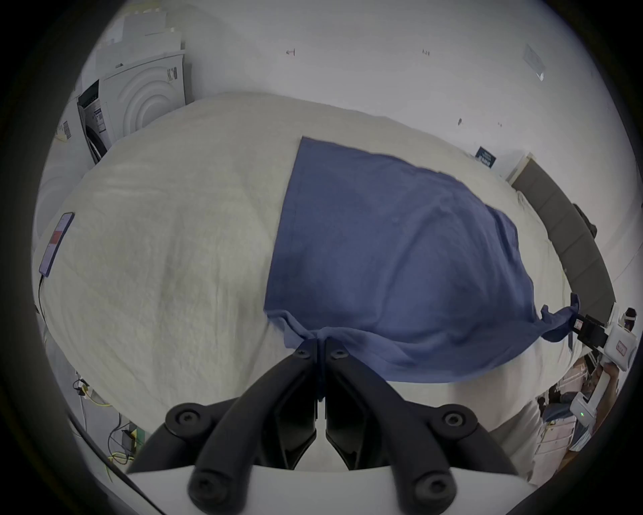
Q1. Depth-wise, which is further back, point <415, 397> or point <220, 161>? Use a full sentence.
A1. When point <415, 397> and point <220, 161> are compared by camera distance, the farther is point <220, 161>.

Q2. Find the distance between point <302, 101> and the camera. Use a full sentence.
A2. Point <302, 101> has a depth from the camera of 0.712m.

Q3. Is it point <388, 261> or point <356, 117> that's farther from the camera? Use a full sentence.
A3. Of point <388, 261> and point <356, 117>, the more distant from the viewpoint is point <356, 117>.

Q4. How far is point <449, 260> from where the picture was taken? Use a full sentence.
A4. The distance between the lens and point <449, 260> is 0.276m.

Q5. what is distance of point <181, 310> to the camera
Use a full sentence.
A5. The distance between the camera and point <181, 310> comes out to 0.164m.

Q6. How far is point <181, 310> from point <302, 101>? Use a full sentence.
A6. The segment joining point <181, 310> and point <302, 101> has a length of 0.985m.

